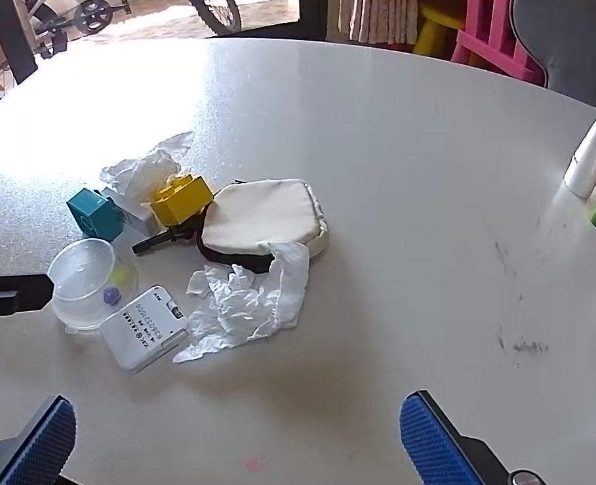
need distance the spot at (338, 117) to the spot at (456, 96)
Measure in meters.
Looks like 0.155 meters.
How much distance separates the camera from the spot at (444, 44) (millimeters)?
The spot at (444, 44) sits about 1290 millimeters away.
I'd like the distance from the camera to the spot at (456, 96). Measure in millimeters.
It's roughly 409 millimeters from the lens.
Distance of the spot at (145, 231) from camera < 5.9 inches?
no
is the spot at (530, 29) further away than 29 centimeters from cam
yes
